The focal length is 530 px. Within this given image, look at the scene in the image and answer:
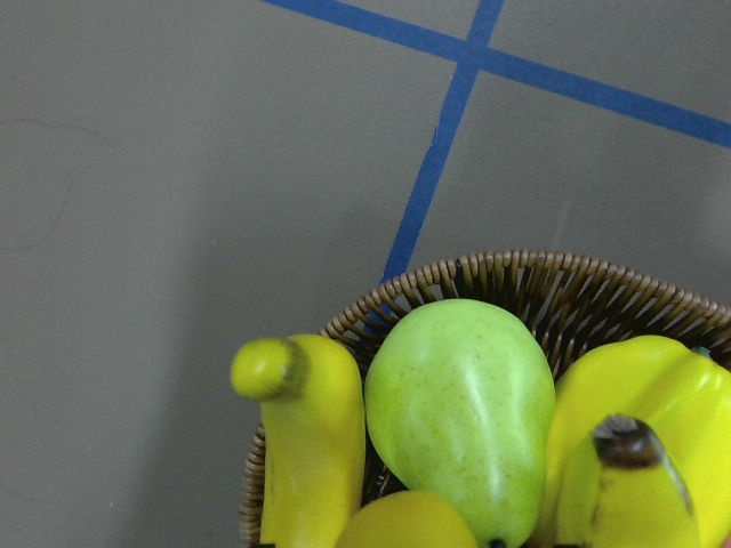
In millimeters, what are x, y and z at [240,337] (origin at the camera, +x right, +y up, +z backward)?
(-63, -33, -263)

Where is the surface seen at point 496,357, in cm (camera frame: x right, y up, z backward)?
(4.5, -3.0, -18.3)

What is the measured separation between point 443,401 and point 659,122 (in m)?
0.162

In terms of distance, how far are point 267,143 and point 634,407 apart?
0.630 feet

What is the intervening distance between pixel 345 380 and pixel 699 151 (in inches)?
7.37

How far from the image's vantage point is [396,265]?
252 millimetres

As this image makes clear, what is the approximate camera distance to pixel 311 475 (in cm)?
18.3

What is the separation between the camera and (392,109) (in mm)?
246

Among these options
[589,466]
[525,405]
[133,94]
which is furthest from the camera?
[133,94]

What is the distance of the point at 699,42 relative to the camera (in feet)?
0.749

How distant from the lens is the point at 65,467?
280mm

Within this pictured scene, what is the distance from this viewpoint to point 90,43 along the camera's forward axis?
260 millimetres

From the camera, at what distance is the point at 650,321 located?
0.213m

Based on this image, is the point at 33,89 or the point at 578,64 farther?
the point at 33,89

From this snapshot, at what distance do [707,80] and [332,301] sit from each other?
0.638ft

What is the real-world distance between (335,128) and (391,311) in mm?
92

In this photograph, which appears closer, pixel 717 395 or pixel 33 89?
pixel 717 395

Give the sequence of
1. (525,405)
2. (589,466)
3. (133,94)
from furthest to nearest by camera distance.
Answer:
1. (133,94)
2. (525,405)
3. (589,466)

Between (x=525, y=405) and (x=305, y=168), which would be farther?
(x=305, y=168)

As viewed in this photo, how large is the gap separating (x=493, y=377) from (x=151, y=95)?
0.685ft

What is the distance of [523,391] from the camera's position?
0.597 ft

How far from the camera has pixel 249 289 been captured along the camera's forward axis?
10.27 inches

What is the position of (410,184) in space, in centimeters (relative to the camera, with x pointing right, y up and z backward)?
(2.1, 4.1, -24.8)
